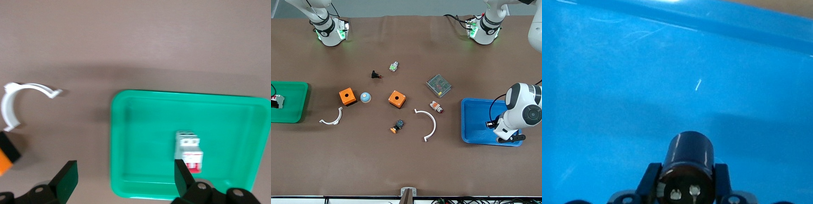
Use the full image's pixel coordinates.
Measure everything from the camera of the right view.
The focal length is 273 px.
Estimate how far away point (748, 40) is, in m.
0.202
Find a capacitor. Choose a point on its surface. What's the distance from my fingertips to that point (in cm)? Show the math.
Where the fingertips would meet: pixel (687, 189), depth ~ 16.4 cm
Capacitor: pixel (689, 163), depth ~ 13.6 cm
Forward = object depth - fingertip depth = 13.6 - 16.4 = -2.8 cm
Right of the fingertips ~ 0.3 cm
Down from the fingertips ~ -2.4 cm
Straight-line distance = sqrt(forward**2 + right**2 + down**2) = sqrt((-2.8)**2 + 0.3**2 + (-2.4)**2) = 3.7 cm
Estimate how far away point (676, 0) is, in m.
0.167
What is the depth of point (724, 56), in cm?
20.8
